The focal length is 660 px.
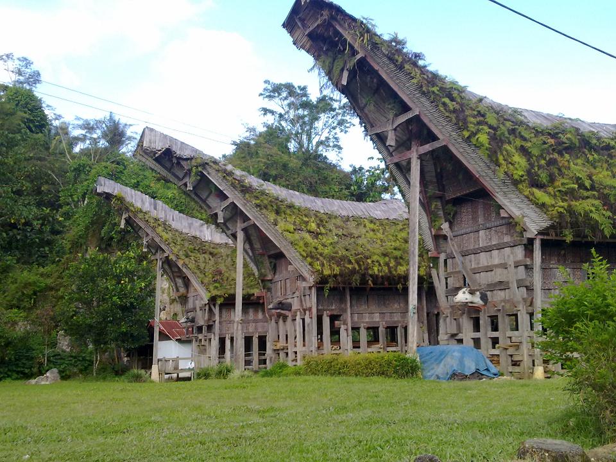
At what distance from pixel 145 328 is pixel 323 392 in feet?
54.0

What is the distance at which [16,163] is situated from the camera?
33.5 meters

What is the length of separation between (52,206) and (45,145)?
306 inches

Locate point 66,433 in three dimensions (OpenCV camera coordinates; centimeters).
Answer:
(-313, 262, 849)

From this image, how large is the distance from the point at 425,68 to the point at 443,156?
2.51 meters

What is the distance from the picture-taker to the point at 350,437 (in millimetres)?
7414

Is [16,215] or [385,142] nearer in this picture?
[385,142]

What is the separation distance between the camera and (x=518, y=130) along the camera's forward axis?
16922 millimetres

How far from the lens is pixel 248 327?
25.5m

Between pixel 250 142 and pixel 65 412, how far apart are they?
35992 mm

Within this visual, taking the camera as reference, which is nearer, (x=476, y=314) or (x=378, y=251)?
(x=476, y=314)

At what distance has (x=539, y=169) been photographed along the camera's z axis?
642 inches

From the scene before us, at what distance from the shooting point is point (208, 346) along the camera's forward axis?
87.4 feet

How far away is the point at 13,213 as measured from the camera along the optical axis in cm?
3150

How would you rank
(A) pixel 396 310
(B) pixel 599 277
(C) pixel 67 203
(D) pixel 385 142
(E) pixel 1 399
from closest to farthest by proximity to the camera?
(B) pixel 599 277, (E) pixel 1 399, (D) pixel 385 142, (A) pixel 396 310, (C) pixel 67 203

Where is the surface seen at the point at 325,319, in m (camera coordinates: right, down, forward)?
(0.57, 2.87, 21.20)

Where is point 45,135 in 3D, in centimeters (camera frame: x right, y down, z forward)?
(-1924, -702, 4800)

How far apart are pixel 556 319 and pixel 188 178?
16.6 meters

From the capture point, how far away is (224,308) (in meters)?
26.0

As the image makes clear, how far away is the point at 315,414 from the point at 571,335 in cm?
381

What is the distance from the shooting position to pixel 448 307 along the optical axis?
18.1m

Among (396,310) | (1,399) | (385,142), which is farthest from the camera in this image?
(396,310)

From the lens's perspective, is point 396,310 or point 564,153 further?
point 396,310
